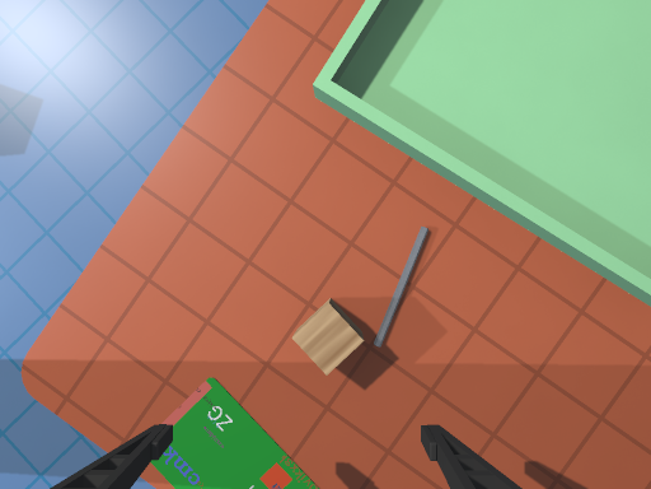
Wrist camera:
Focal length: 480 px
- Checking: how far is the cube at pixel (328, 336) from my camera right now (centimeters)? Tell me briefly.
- From the lens, the cube at pixel (328, 336) is about 21.9 centimeters away.
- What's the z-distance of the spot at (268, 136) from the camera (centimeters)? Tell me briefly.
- The camera is separated from the spot at (268, 136) by 24.4 centimeters.
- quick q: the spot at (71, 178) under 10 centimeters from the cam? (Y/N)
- N
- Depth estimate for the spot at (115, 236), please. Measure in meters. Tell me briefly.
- Along the camera's viewing axis, the spot at (115, 236) is 0.248 meters out.
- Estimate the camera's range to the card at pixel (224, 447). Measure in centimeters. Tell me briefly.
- Measured from the camera, the card at pixel (224, 447) is 24.3 centimeters away.
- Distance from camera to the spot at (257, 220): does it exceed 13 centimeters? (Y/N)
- Y
